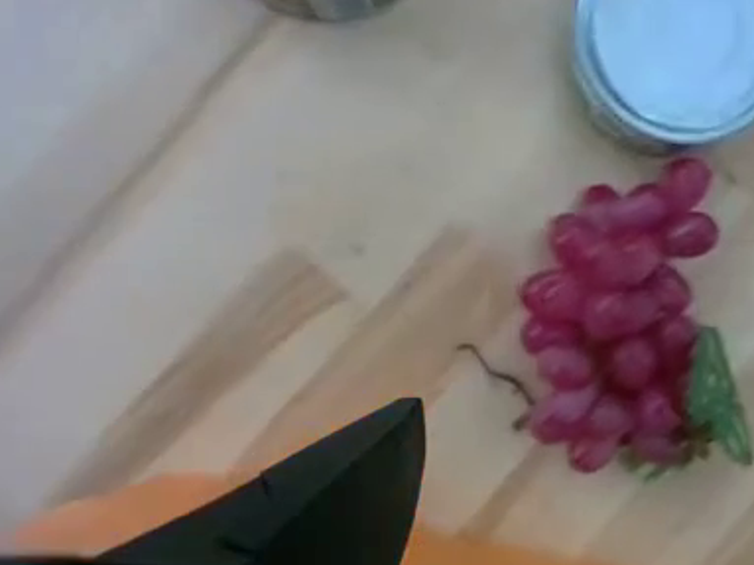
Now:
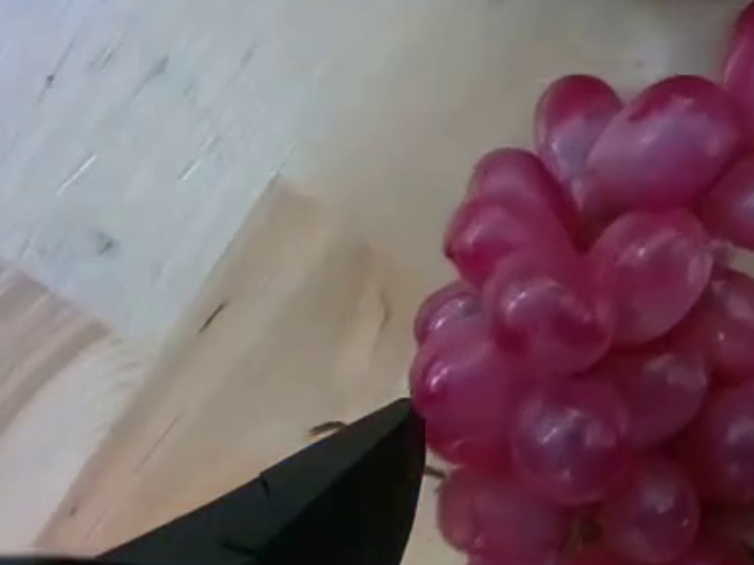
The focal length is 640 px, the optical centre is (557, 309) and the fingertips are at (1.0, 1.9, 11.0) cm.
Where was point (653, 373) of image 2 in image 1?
[636, 297]
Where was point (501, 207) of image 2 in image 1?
[577, 227]
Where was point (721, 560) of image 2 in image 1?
[665, 390]
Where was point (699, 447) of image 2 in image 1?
[655, 335]
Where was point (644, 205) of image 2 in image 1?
[632, 231]
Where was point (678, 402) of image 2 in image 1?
[646, 310]
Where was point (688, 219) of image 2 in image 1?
[648, 238]
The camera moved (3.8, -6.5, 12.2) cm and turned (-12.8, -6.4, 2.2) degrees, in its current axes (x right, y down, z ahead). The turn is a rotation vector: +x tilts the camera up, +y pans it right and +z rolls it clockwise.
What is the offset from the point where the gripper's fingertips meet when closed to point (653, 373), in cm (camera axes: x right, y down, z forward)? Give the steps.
Match in image 1: (636, 297)
Lens distortion: small
Without the rotation = (636, 297) rotated by (12.8, 6.4, -2.2) degrees = (710, 144)
Parallax in y = 144 - 373 = -229 px
Pixels from centre = 144 - 309 = -165 px
Depth = (focal length * move down - pixels from centre * move ahead) / parallax = (640 * (-6.5) - (-165) * 12.2) / (-229) = (-4160 - (-2013)) / (-229) = -2147 / (-229) = 9.4 cm
Right of the camera = (x - centre x) * depth / focal length = (653 - 557) * 9.4 / 640 = 1.4 cm
Down from the camera = (y - centre y) * depth / focal length = (373 - 309) * 9.4 / 640 = 0.9 cm
Offset = (right, down, depth) - fingertips = (1.4, 0.9, 9.4) - (1.0, 1.9, 11.0) = (0.4, -1.0, -1.6) cm
Is that point where the fingertips would close? maybe
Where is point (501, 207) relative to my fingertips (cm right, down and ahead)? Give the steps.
Match in image 1: (577, 227)
Lens distortion: small
Without the rotation = (577, 227) rotated by (12.8, 6.4, -2.2) degrees = (646, 71)
Parallax in x = 646 - 501 = 145 px
Pixels from centre = 646 - 557 = 89 px
Depth = (focal length * move right - pixels from centre * move ahead) / parallax = (640 * 3.8 - 89 * 12.2) / 145 = (2432 - 1085.8) / 145 = 1346.2 / 145 = 9.3 cm
Right of the camera = (x - centre x) * depth / focal length = (501 - 557) * 9.3 / 640 = -0.8 cm
Down from the camera = (y - centre y) * depth / focal length = (207 - 309) * 9.3 / 640 = -1.5 cm
Offset = (right, down, depth) - fingertips = (-0.8, -1.5, 9.3) - (1.0, 1.9, 11.0) = (-1.8, -3.4, -1.7) cm
Is that point where the fingertips would close? no
